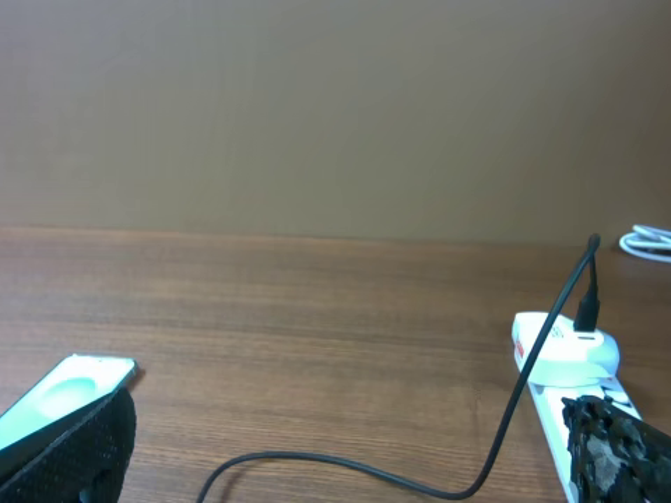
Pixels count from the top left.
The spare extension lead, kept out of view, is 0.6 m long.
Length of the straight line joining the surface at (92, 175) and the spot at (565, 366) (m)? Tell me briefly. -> My estimate is 0.642m.
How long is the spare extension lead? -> 0.6 m
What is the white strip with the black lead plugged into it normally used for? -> It is normally used to supply electricity to plugged-in devices.
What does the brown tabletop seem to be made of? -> Wood or wood-look laminate
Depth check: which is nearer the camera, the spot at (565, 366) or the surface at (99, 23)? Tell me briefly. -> The spot at (565, 366) is in front.
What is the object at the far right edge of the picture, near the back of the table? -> It is a coiled white cable.
